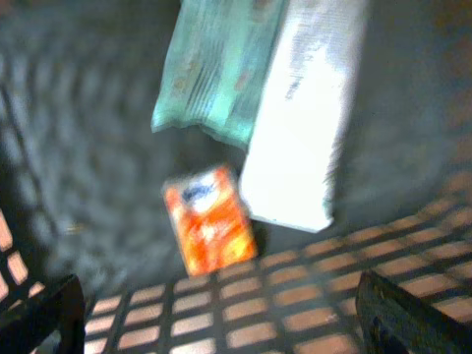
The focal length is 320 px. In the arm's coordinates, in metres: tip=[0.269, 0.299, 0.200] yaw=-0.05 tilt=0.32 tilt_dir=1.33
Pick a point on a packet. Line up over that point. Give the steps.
Packet: pixel (208, 220)
Spot straight below the gripper: (209, 197)
Gap right in the image ≈ 0.000 m
Gap up in the image ≈ -0.017 m
Image right, in the arm's axes = (cos(yaw), sin(yaw)) = (cos(-0.05), sin(-0.05)) = (0.999, -0.050)
Image up, in the arm's axes = (-sin(yaw), cos(yaw)) = (0.050, 0.999)
Move = gap right × image right + gap up × image up = 0.000 × (0.999, -0.050) + (-0.017) × (0.050, 0.999) = (-0.001, -0.017) m
Target = tip + move = (0.269, 0.299) + (-0.001, -0.017) = (0.268, 0.282) m
Distance to move = √((-0.001)² + (-0.017)²) = 0.017 m
Already lined up (within 0.02 m)? 0.017 < 0.02, so yes
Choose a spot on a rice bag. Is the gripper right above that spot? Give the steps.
Rice bag: pixel (224, 34)
Spot straight below the gripper: (209, 197)
Gap right in the image ≈ 0.010 m
Gap up in the image ≈ 0.112 m
Image right, in the arm's axes = (cos(yaw), sin(yaw)) = (cos(-0.05), sin(-0.05)) = (0.999, -0.050)
Image up, in the arm's axes = (-sin(yaw), cos(yaw)) = (0.050, 0.999)
Move = gap right × image right + gap up × image up = 0.010 × (0.999, -0.050) + 0.112 × (0.050, 0.999) = (0.016, 0.111) m
Target = tip + move = (0.269, 0.299) + (0.016, 0.111) = (0.285, 0.410) m
Distance to move = √(0.016² + 0.111²) = 0.112 m
Lined up (within 0.02 m)? 0.112 ≥ 0.02, so no
